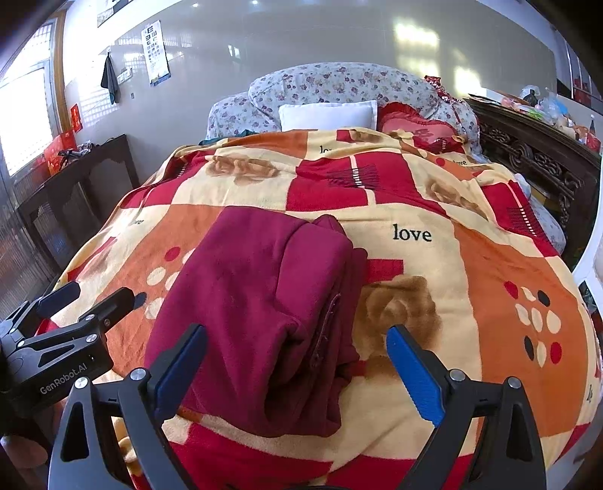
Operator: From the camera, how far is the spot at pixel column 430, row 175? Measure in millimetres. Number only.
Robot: 449
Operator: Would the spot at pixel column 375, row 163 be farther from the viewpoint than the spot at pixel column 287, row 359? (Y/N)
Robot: Y.
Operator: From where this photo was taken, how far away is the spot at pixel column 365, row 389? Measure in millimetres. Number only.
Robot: 175
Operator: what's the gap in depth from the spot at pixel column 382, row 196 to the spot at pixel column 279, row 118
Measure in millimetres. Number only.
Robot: 559
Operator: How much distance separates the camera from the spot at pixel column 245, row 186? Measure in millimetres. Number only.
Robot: 408
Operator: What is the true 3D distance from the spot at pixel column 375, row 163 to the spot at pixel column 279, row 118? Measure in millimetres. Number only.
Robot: 649
